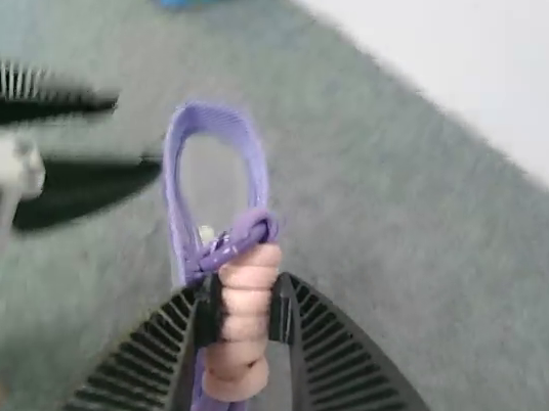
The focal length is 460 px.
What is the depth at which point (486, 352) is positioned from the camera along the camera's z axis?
0.387 m

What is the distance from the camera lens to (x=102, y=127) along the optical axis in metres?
0.435

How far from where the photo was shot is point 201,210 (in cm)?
40.9

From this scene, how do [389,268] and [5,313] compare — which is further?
[389,268]

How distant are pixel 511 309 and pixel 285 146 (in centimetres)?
25.7

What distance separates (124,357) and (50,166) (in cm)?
9.7

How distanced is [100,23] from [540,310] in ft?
1.728

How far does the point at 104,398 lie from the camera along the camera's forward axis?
82mm

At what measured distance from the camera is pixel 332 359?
0.318 ft

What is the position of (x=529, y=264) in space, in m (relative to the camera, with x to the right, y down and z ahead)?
(0.243, 0.056, 0.441)

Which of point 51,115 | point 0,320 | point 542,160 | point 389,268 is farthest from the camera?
point 542,160

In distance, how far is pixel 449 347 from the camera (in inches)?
15.11

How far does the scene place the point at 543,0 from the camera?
40.1 centimetres

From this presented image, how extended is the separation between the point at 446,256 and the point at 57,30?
1.493 feet

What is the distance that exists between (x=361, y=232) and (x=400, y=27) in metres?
0.247

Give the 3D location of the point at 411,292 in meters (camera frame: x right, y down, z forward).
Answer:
(0.119, 0.076, 0.403)

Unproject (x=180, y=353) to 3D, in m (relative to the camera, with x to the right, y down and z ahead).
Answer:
(-0.020, 0.031, 0.098)

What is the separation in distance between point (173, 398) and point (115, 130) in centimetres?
38.9

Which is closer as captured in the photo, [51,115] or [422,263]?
[51,115]

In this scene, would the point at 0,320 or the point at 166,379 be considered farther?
the point at 0,320

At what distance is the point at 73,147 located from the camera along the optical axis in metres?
0.418

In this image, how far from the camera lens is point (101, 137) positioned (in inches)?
16.89

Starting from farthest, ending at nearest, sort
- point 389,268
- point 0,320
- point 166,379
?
1. point 389,268
2. point 0,320
3. point 166,379
